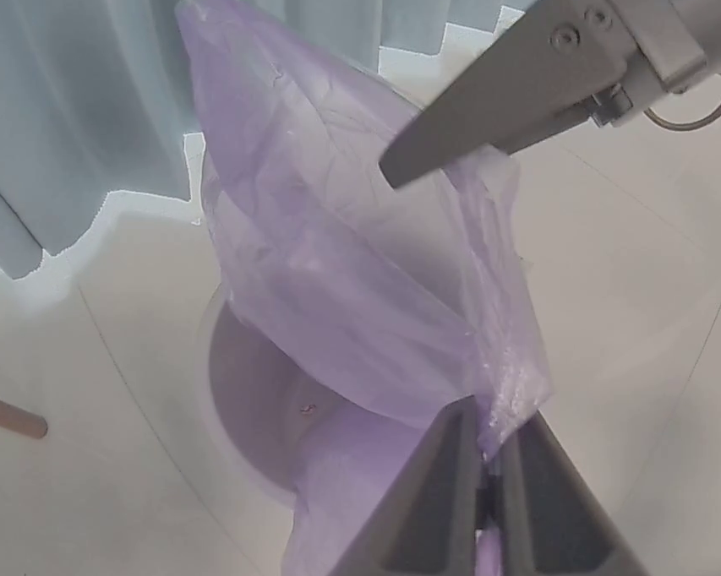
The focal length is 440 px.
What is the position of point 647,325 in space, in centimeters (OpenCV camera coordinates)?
(40.8, 7.4, 55.9)

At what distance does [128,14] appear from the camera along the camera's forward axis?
1.304 ft

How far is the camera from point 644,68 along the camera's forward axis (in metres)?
0.086

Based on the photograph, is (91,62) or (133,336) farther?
(133,336)

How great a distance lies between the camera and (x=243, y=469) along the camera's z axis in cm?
28.2

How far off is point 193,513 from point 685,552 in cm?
56.5

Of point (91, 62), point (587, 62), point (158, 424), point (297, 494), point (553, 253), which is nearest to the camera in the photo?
point (587, 62)

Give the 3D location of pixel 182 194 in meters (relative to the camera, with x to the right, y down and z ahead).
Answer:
(-0.263, -0.124, 0.629)

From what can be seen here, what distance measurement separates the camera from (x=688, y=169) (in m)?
0.697

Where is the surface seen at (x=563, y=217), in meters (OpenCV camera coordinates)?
(0.322, -0.105, 0.646)

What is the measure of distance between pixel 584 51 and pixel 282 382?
465 millimetres

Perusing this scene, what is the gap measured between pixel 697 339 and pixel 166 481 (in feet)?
2.388

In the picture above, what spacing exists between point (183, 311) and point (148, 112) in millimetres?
249

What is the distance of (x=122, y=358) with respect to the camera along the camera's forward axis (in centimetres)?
55.1

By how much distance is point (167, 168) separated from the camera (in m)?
0.580

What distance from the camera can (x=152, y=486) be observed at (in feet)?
1.606

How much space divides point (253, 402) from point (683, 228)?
2.369 feet

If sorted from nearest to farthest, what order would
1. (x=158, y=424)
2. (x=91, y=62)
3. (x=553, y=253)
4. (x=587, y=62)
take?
(x=587, y=62)
(x=91, y=62)
(x=158, y=424)
(x=553, y=253)

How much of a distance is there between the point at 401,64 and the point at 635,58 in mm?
788

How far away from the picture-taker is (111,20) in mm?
374

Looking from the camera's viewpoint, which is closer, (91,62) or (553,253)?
(91,62)

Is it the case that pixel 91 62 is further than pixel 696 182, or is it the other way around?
pixel 696 182

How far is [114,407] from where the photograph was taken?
0.526 meters
